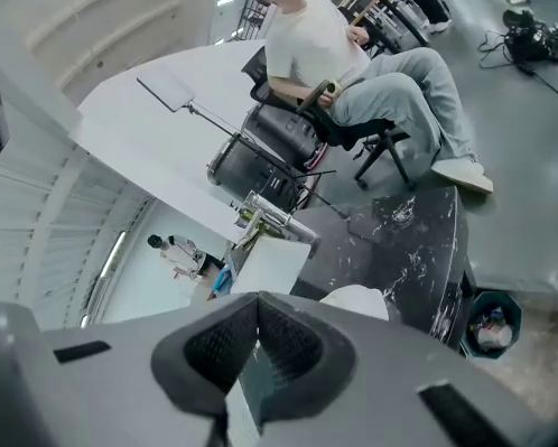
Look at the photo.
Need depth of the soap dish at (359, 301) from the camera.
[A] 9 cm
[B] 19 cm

B

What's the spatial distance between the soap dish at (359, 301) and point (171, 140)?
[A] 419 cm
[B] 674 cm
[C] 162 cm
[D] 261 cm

D

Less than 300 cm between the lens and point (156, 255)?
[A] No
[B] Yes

A

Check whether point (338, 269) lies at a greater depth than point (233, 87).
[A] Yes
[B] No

B

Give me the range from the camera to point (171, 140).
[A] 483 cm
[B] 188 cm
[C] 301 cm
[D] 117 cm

B

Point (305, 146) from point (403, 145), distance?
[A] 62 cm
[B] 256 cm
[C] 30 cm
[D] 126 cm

D

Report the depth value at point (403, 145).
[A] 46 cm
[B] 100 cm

B

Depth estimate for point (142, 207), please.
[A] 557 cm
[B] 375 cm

B

